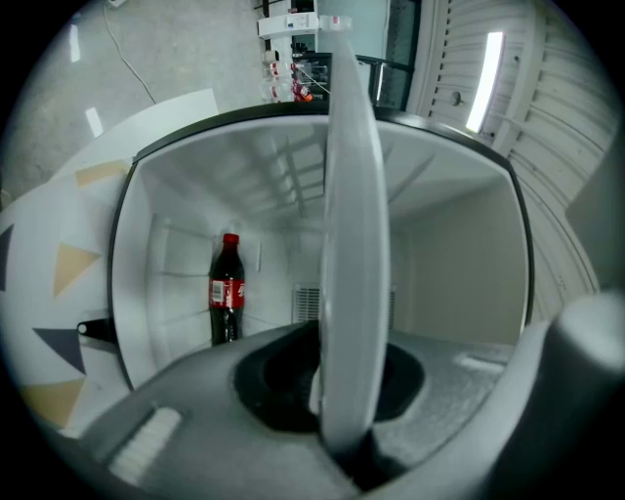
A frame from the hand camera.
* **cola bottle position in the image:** (226,288)
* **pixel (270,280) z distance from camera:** 29cm
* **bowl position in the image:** Not visible
